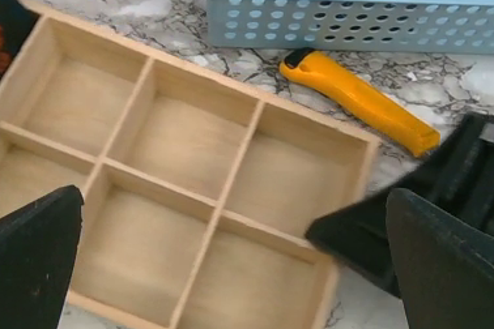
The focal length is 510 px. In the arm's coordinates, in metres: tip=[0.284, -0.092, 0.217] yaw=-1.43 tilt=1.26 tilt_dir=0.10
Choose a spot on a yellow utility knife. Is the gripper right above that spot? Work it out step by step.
Yellow utility knife: at (357, 97)
Spot straight below the gripper: (206, 279)
Gap right in the picture ≈ 0.104 m
Gap up in the picture ≈ 0.127 m
Picture right, in the arm's axes = (cos(yaw), sin(yaw)) = (cos(-1.43), sin(-1.43)) = (0.140, -0.990)
Picture up, in the arm's axes = (-sin(yaw), cos(yaw)) = (0.990, 0.140)
Move = gap right · picture right + gap up · picture up = 0.104 · (0.140, -0.990) + 0.127 · (0.990, 0.140) = (0.140, -0.085) m
Target = tip + move = (0.284, -0.092) + (0.140, -0.085) = (0.424, -0.177) m
Length of the move = √(0.140² + (-0.085)²) = 0.164 m
Lined up (within 0.02 m)? 0.164 ≥ 0.02, so no
